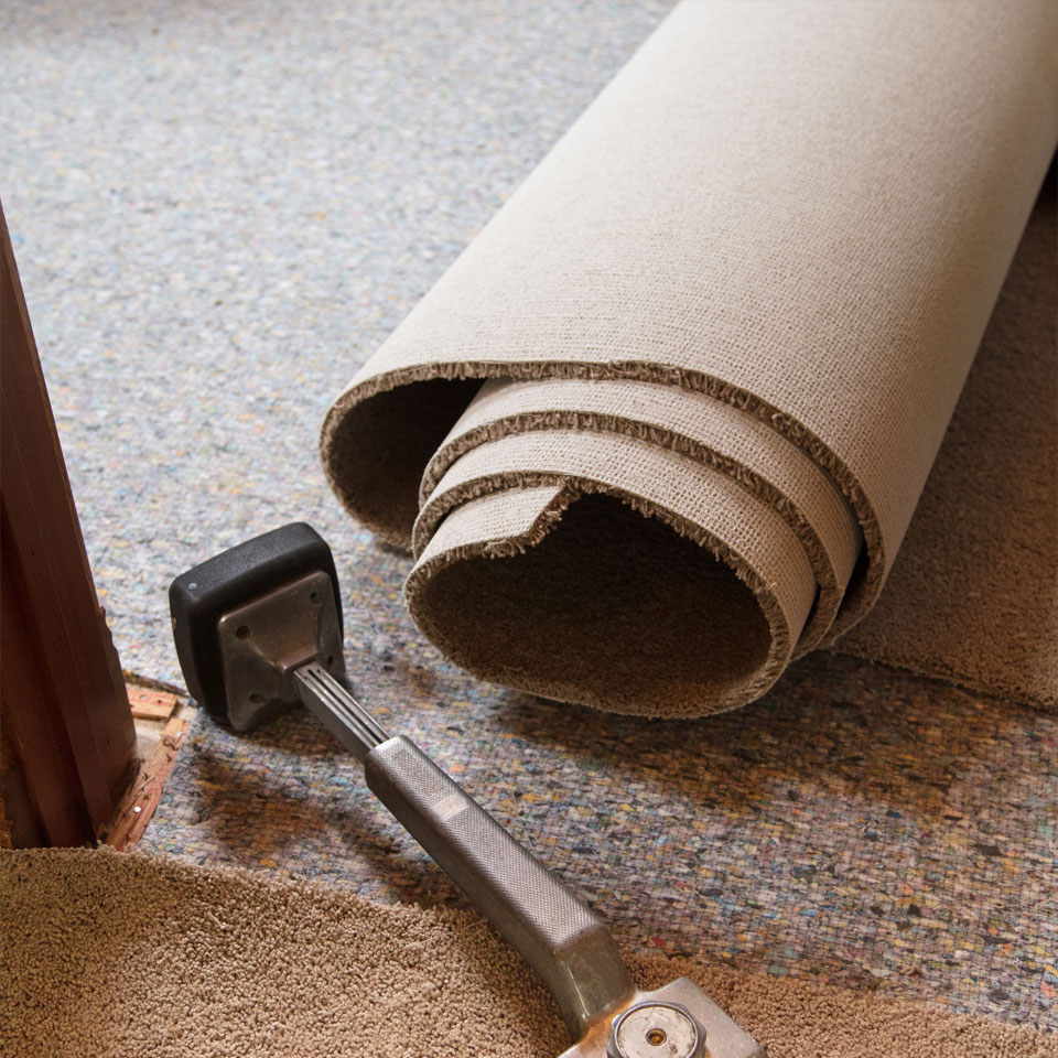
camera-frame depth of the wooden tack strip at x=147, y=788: 4 ft
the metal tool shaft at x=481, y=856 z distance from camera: 4 ft
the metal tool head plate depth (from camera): 4 ft
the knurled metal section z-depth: 4 ft
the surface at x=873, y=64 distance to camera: 5 ft
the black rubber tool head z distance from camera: 4 ft
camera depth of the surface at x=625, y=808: 4 ft
